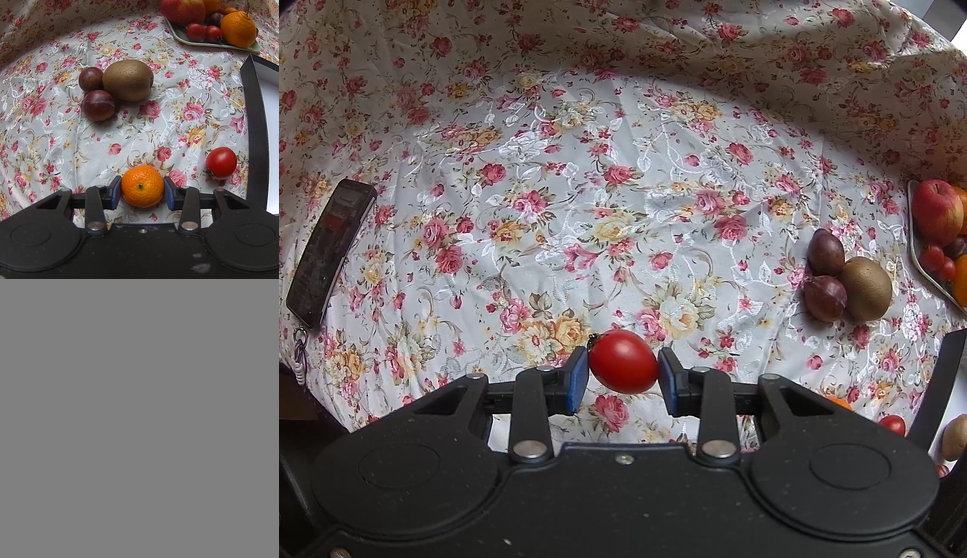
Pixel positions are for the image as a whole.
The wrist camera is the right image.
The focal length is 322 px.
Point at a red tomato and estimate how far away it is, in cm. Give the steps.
Position in the image: (623, 362)
Endpoints: (617, 329), (628, 393)
Size in the image = sqrt((628 - 617)**2 + (393 - 329)**2) = 65 px
True size ~ 2.9 cm
Depth = focal length * true size / size in the image = 322 * 2.9 / 65 = 14.4 cm
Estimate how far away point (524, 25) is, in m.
0.265
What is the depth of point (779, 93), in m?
0.290
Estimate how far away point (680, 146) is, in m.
0.273
